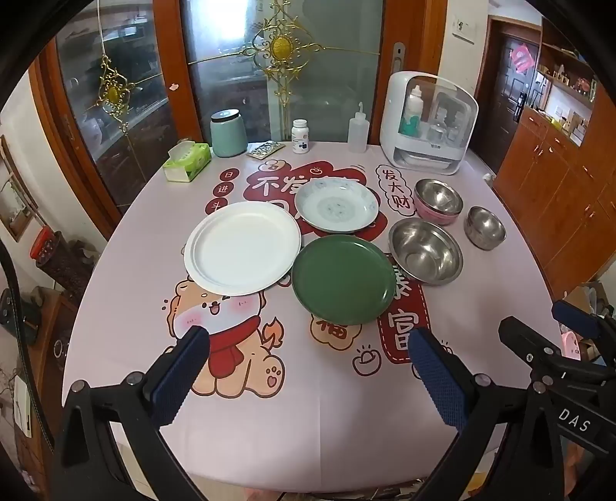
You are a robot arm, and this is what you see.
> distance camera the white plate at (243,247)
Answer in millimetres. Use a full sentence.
The distance from the camera to the white plate at (243,247) is 450 mm.
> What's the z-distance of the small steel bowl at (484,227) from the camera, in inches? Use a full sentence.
Relative to the camera, the small steel bowl at (484,227) sits at a depth of 17.7 in.
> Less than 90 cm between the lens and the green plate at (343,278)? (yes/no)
yes
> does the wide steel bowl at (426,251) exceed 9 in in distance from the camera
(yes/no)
yes
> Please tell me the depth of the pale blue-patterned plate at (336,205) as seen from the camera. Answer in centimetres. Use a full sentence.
The distance between the lens and the pale blue-patterned plate at (336,205) is 51.3 cm.
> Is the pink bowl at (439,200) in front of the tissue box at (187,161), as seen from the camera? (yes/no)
yes
